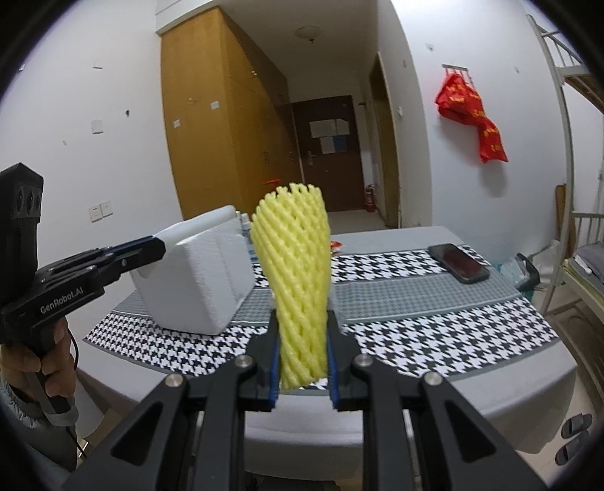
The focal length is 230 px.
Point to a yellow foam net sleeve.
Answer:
[295,272]

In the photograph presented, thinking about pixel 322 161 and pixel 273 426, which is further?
pixel 322 161

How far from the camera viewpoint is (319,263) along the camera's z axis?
0.369ft

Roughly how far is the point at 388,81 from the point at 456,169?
3.715ft

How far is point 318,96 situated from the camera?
3.265 m

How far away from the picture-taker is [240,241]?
1.429 ft

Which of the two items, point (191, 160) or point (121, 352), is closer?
point (121, 352)

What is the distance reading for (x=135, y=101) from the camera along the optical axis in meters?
1.041

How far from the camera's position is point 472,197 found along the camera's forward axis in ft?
3.934

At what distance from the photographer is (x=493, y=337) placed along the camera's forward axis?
0.740 feet

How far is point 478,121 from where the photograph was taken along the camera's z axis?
90.7 centimetres

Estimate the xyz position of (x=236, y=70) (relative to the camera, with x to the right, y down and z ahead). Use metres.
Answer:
(-0.545, -1.543, 1.397)

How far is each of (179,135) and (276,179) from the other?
1182mm

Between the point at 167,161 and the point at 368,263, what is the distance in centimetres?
175.5

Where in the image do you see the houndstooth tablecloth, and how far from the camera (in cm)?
(434, 329), 27.9 cm

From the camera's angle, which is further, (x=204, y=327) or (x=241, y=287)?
(x=241, y=287)

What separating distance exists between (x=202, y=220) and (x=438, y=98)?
147.0 centimetres

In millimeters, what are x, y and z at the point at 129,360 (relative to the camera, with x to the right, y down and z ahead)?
(-303, 182, 291)

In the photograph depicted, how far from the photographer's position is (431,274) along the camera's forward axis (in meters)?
0.406
